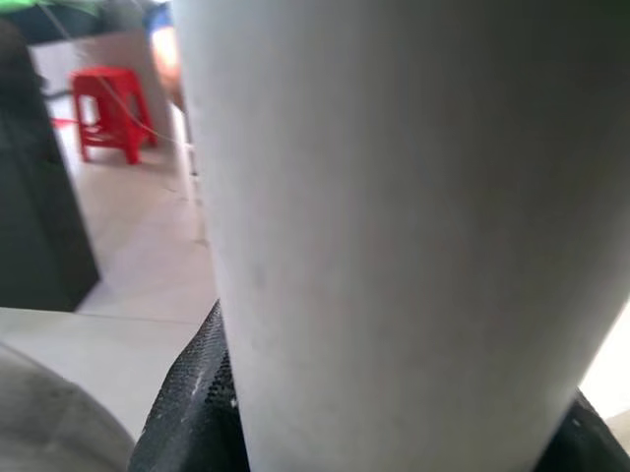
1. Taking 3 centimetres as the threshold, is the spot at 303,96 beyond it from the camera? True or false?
true
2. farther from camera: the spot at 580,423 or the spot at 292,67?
spot at 580,423
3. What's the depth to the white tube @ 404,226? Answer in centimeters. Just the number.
4.7
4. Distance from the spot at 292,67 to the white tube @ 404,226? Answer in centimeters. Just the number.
2.2
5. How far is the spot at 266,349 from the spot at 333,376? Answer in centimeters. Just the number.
1.1
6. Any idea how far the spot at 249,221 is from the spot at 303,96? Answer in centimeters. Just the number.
1.8
